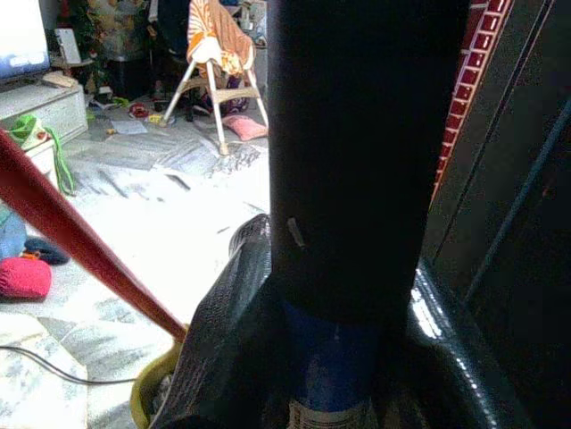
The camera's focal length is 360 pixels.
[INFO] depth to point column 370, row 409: 7.4cm
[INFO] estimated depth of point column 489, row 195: 50.1cm
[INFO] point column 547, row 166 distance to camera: 46.5cm
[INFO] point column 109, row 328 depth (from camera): 107.1cm
